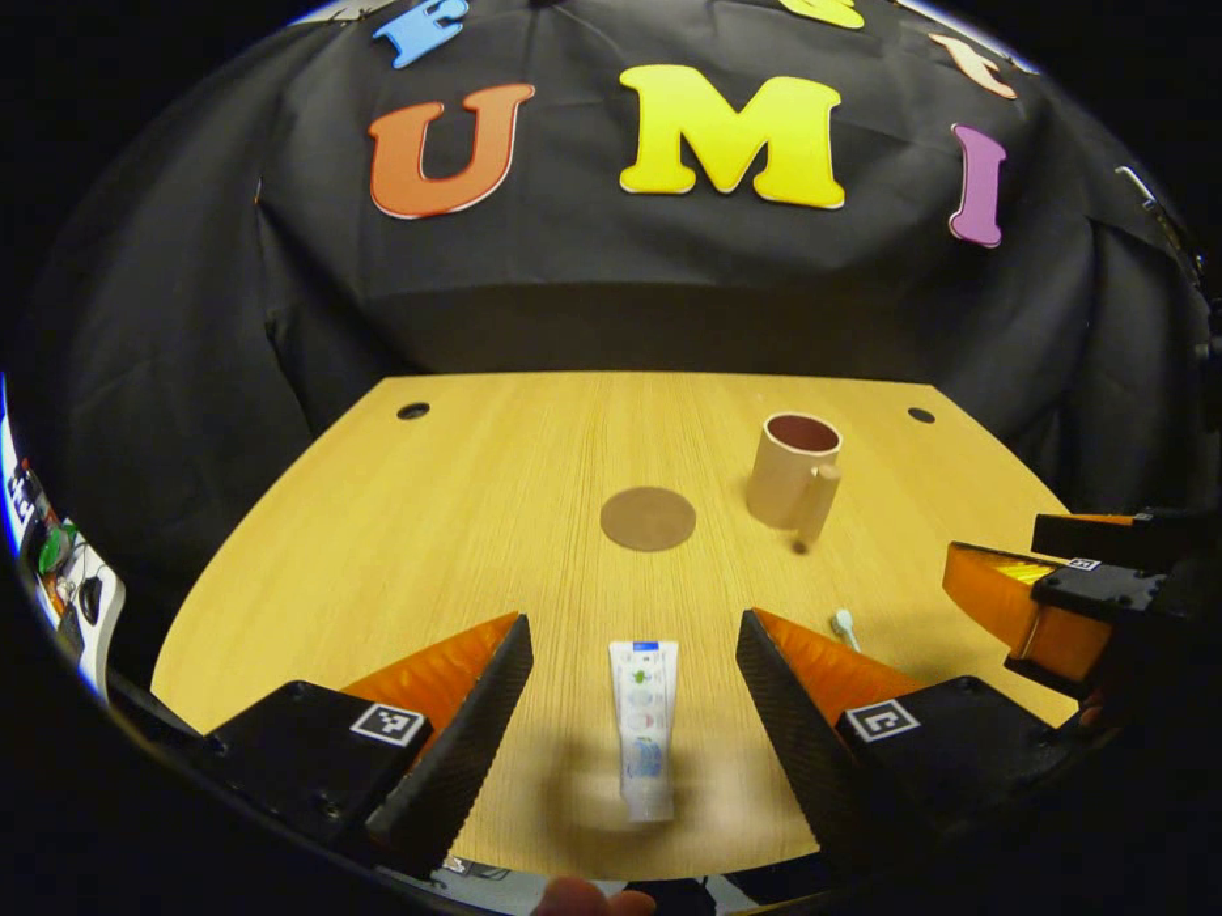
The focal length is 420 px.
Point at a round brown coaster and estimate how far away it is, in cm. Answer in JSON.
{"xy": [648, 518], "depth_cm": 38.3}
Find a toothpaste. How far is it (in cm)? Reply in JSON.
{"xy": [643, 728], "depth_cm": 20.5}
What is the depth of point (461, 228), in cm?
51.9
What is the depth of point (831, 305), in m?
0.612
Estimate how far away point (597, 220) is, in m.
0.530
